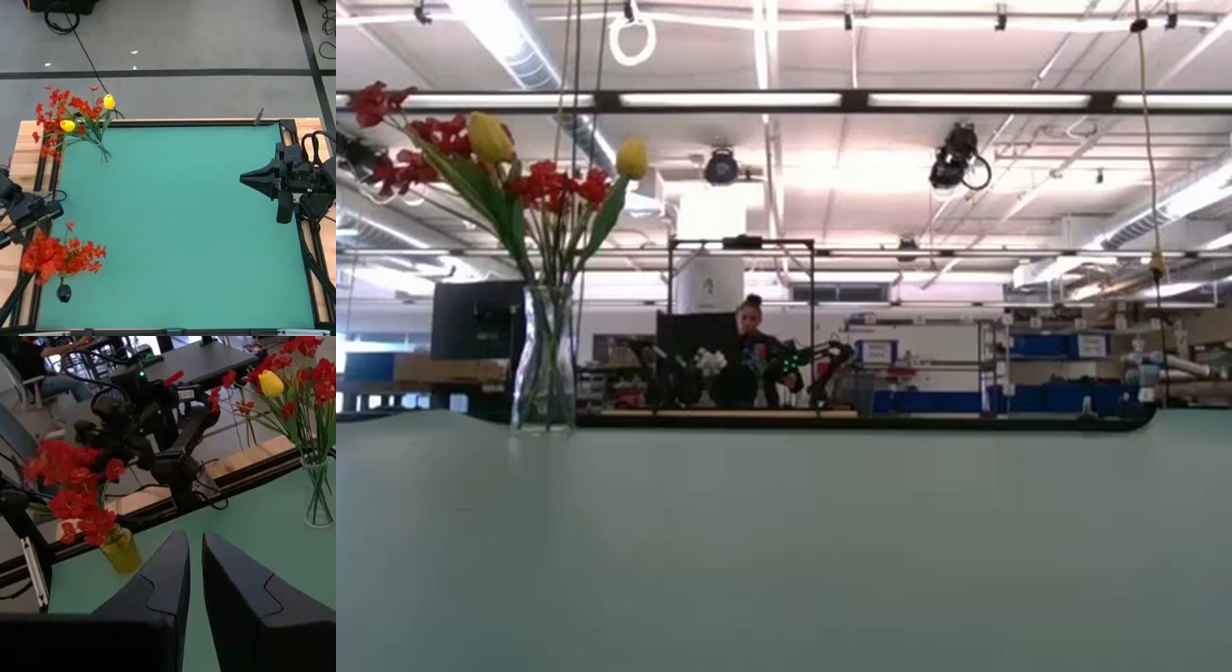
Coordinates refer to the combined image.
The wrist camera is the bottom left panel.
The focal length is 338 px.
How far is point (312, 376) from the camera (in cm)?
56.0
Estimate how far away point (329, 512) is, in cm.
63.7
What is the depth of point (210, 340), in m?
1.539
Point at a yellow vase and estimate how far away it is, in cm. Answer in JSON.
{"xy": [121, 551], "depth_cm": 68.3}
